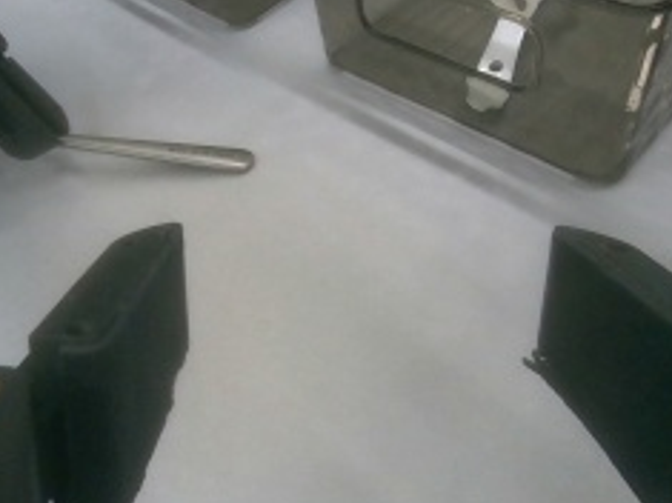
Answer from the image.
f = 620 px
Relative to point (58, 370), point (421, 435) is further back by 0.125 meters.
The camera sees point (41, 250) at a depth of 0.260 meters.
Seen from the camera, point (90, 230) lies at a depth of 0.262 meters.
The depth of point (613, 4) is 0.178 meters.
The photo places point (278, 290) at a depth of 0.230 meters.
Looking through the camera, point (198, 432) is about 0.201 meters away.
